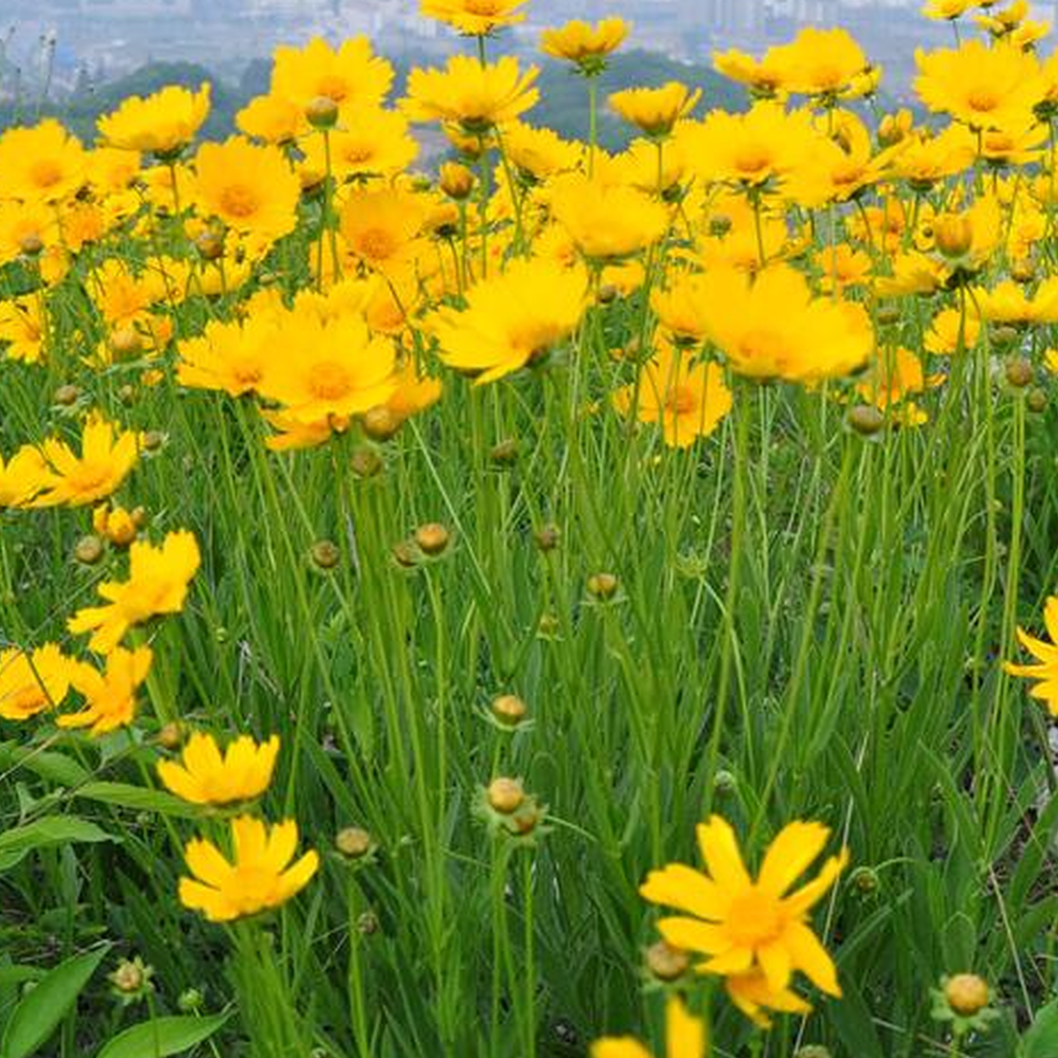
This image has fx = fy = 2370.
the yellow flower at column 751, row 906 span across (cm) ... 5.2
